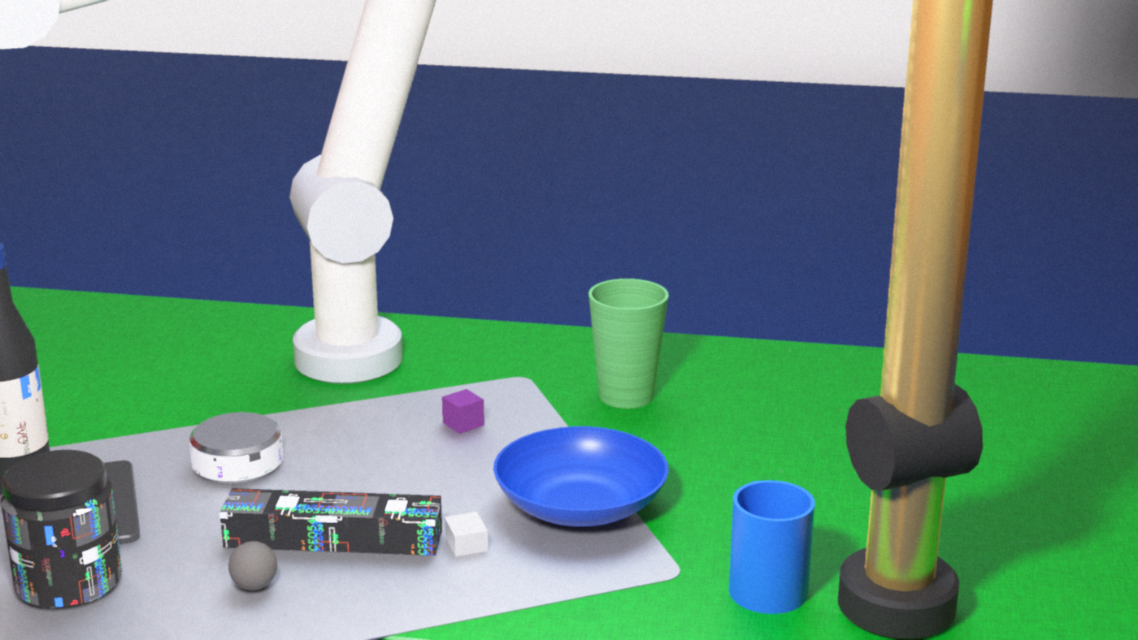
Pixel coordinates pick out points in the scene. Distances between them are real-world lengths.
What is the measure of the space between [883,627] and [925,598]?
40mm

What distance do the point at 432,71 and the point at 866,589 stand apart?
4.813 metres

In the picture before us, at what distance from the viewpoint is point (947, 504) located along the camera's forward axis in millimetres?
1506

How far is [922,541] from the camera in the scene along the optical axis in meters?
1.294

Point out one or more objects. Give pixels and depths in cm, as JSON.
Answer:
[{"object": "ball", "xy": [253, 565], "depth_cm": 134.6}, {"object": "cup", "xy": [627, 339], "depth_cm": 164.2}]

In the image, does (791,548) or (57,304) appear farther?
(57,304)

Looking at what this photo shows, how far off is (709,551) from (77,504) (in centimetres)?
52.7

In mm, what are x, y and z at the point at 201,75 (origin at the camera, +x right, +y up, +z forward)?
(-1303, 867, 5875)

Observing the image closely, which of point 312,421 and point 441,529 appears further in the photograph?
point 312,421

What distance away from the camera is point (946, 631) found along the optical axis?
1.321 m

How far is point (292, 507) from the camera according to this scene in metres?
1.421

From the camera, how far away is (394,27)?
1.621 metres

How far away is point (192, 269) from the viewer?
4188mm

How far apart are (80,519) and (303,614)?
0.192m

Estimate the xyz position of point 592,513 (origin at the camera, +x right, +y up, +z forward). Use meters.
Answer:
(0.021, -0.166, 1.417)

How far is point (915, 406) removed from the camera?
1.246 meters

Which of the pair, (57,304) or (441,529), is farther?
(57,304)

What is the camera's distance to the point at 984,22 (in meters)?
1.140
